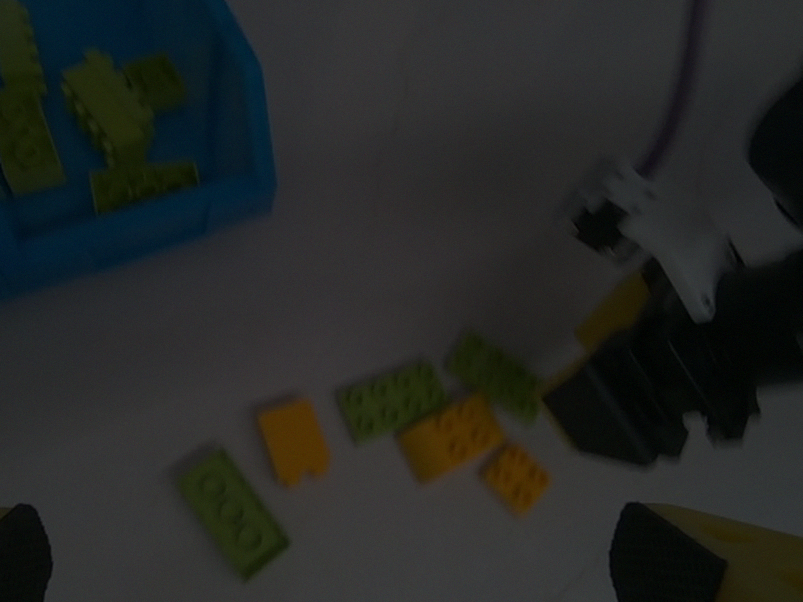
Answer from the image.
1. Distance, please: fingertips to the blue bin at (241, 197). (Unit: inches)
10.6 in
